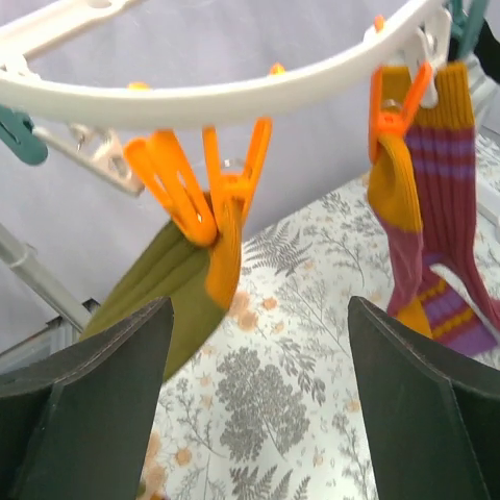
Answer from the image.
With the gripper held still, toward which side of the image should the white clip at <434, 33> be moved to come in line with it?
left

In the image, is the white clip at <434, 33> down or up with respect to the orange clip at <383, 122>?
up

Hey, the gripper's getting a bit close to the orange clip at <383, 122> — which way should it scoot sideways to back off?
left

